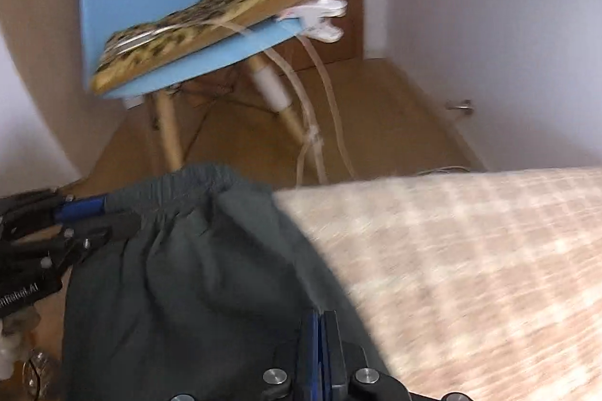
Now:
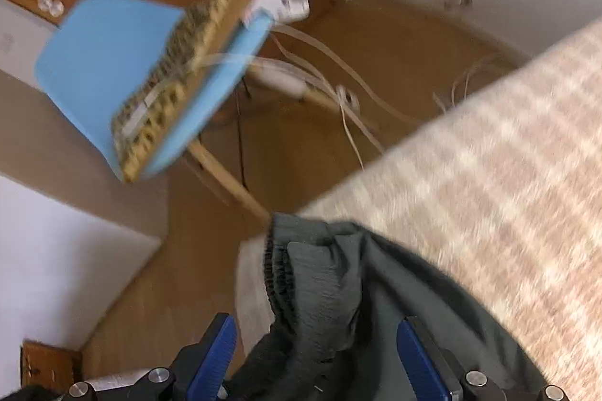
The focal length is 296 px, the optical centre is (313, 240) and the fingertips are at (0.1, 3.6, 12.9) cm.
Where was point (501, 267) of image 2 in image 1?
[411, 323]
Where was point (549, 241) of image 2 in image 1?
[466, 317]
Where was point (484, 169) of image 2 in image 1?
[425, 233]
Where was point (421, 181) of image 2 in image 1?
[361, 218]
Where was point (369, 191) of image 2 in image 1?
[308, 205]
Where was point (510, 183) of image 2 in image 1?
[445, 254]
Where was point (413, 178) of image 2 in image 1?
[354, 212]
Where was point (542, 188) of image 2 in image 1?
[474, 270]
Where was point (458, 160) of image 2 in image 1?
[404, 215]
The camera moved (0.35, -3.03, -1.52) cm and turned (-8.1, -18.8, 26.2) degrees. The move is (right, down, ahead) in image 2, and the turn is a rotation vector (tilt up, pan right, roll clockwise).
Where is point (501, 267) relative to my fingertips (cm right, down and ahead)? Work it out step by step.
Match in image 1: (411, 323)
Lens distortion: significant, but it mostly cancels in the depth
Corrected for the turn = (411, 323) rotated by (8.1, 18.8, -26.2) degrees = (554, 207)
Disparity in y = 207 - 267 = -60 px
Pixels from centre = 207 - 240 = -33 px
Depth = (focal length * move down - pixels from centre * move ahead) / disparity = (296 * (-3.03) - (-33) * (-1.52)) / (-60) = (-896.88 - 50.16) / (-60) = -947.04 / (-60) = 15.8 cm
Right of the camera ≈ 11.8 cm
Down from the camera ≈ 1.7 cm
Offset = (right, down, depth) - fingertips = (11.8, 1.7, 15.8) - (0.1, 3.6, 12.9) = (11.7, -1.9, 2.9) cm
Between the fingers? no
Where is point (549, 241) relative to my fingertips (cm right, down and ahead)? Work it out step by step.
Match in image 1: (466, 317)
Lens distortion: too large to triangulate
Depth ≈ 13.7 cm
Right of the camera ≈ 14.3 cm
Down from the camera ≈ 0.1 cm
Offset = (right, down, depth) - fingertips = (14.3, 0.1, 13.7) - (0.1, 3.6, 12.9) = (14.2, -3.5, 0.8) cm
Between the fingers? no
